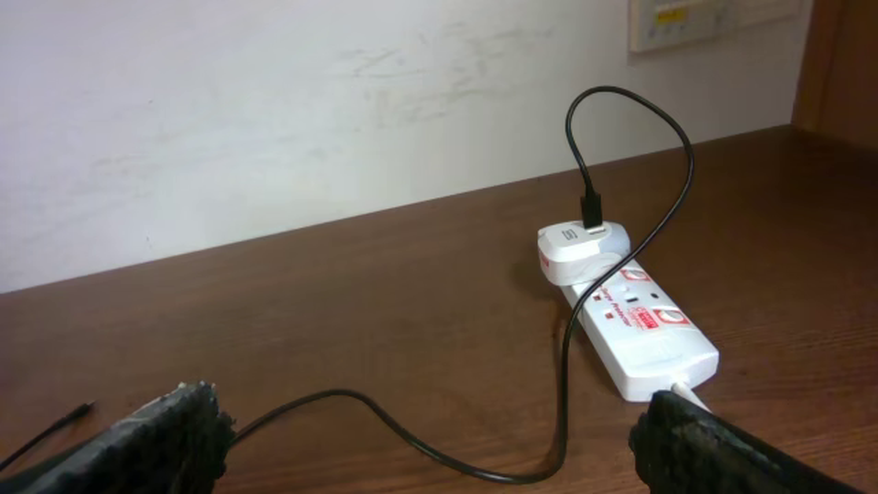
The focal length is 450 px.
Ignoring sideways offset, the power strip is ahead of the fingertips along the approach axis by 15.9 centimeters.
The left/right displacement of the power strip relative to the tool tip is 14.1 centimeters right.
